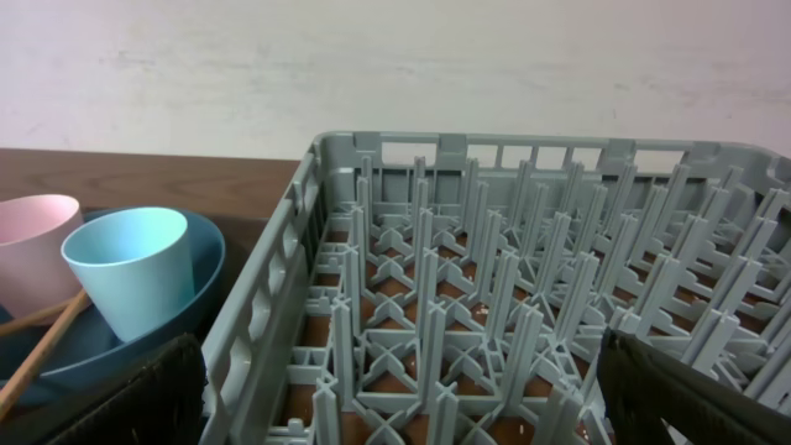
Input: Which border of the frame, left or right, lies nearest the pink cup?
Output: left
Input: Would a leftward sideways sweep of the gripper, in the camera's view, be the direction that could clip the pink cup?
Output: yes
